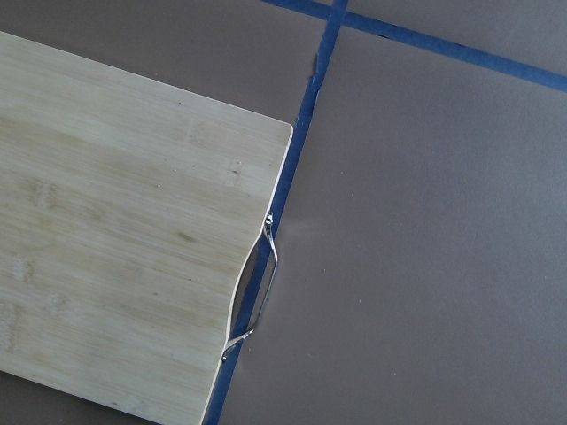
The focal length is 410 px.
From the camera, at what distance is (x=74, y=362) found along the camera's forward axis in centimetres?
31.2

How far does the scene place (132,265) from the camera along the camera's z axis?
0.993ft

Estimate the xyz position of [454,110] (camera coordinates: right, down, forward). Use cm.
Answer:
(12.3, -7.3, 29.7)

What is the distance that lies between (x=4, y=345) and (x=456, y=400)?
0.35 meters

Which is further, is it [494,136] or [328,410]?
[328,410]

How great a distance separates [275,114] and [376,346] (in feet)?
0.63

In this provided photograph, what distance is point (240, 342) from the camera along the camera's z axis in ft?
1.03

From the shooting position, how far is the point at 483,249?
305mm

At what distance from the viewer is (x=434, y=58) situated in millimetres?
294

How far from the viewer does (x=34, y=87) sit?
0.29 metres

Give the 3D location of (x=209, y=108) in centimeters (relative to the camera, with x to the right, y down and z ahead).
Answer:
(-5.4, -7.4, 29.3)

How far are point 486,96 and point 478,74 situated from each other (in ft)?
0.06

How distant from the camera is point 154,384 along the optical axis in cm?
31.1

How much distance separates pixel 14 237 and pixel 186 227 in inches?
5.11

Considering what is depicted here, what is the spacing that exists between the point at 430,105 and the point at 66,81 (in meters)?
0.26

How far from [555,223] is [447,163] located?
0.301 feet

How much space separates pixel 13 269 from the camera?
30.6cm

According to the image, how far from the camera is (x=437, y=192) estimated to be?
0.30 metres

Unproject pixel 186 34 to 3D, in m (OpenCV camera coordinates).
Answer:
(-0.071, -0.128, 0.298)

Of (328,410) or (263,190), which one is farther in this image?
(328,410)
